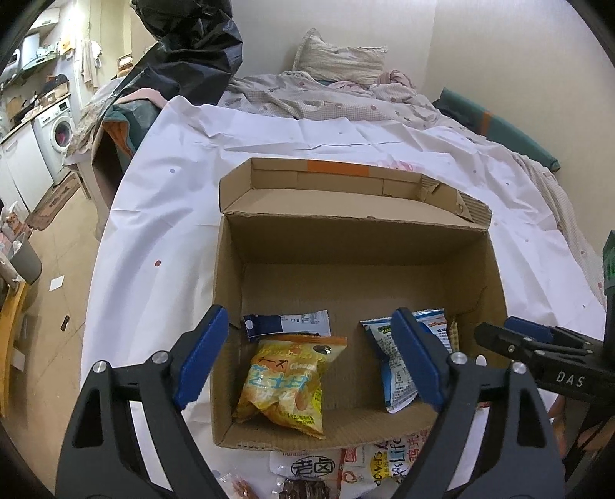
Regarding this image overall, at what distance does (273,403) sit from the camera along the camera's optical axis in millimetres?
151

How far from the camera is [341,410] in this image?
0.660ft

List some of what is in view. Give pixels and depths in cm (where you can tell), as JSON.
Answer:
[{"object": "black bag", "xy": [192, 50]}, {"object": "small dark-blue packet", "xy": [285, 324], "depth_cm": 23.0}, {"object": "yellow cheese snack bag", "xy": [286, 384], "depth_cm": 16.3}, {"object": "blue-and-white snack bag", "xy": [396, 365], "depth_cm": 20.3}, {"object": "open cardboard box", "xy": [354, 246], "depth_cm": 23.9}]

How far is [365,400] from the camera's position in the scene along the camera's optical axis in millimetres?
211

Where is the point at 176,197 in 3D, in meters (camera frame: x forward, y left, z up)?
(0.357, 0.228, 0.084)

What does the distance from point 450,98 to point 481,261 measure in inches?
56.54

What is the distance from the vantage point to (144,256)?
288 millimetres

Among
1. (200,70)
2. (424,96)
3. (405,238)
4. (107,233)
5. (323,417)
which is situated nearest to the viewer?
(323,417)

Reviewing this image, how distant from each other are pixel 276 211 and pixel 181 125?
1.330 ft

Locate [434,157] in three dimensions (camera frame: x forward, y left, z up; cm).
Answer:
(58.5, -36.6, 25.9)

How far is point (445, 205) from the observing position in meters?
0.30

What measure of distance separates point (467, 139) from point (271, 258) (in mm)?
941

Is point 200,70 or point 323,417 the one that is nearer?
point 323,417

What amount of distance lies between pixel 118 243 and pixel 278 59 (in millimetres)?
1427

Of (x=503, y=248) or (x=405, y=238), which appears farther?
(x=503, y=248)

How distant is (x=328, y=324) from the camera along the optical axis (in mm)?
248

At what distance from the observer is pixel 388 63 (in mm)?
1195

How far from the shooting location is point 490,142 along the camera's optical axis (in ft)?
2.18
